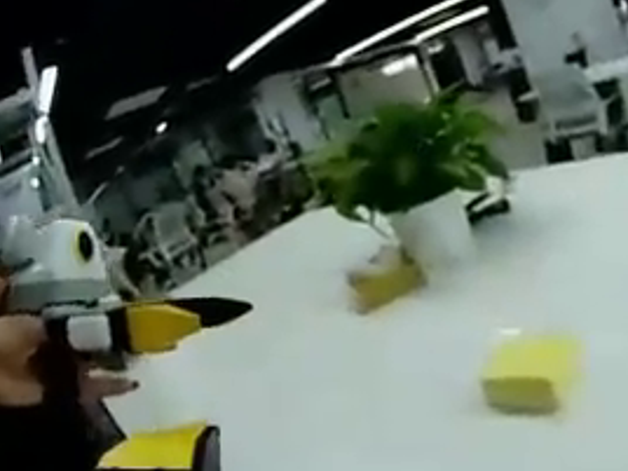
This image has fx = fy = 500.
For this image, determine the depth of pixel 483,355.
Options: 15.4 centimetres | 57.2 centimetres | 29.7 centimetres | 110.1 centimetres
57.2 centimetres
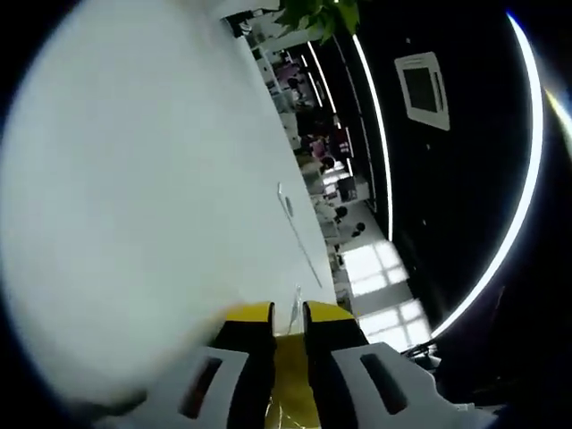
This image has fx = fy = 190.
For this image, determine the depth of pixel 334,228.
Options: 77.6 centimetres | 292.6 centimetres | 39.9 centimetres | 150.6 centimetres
292.6 centimetres
